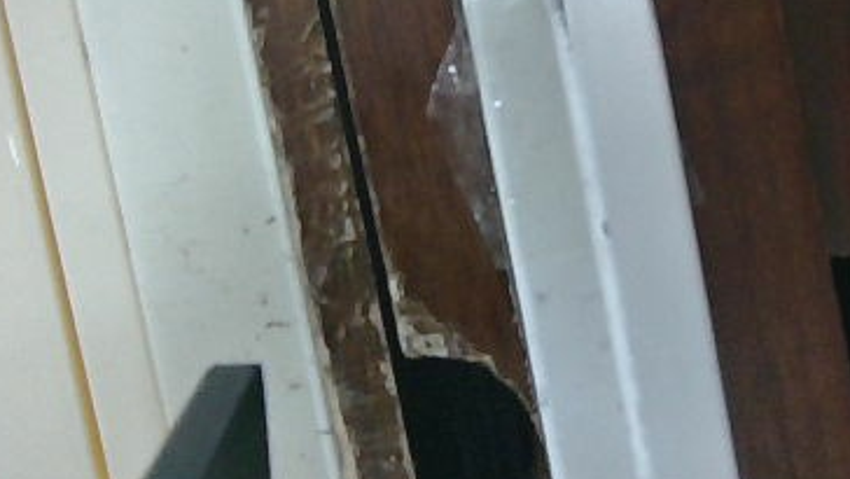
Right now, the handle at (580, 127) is 1.4 in from the gripper tips.
